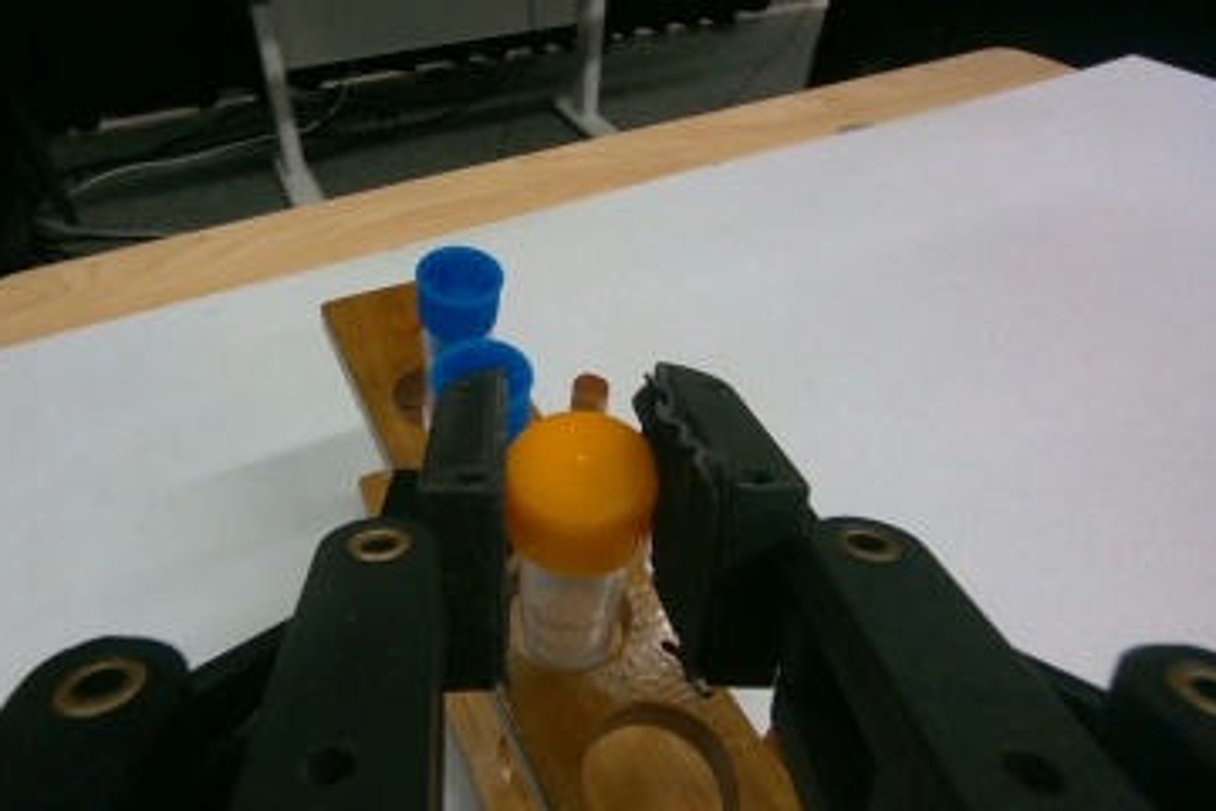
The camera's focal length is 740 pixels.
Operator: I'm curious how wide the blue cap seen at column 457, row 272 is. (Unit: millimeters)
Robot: Something like 13 mm.
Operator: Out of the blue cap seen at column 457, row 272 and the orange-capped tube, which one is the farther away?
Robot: The more distant is the blue cap.
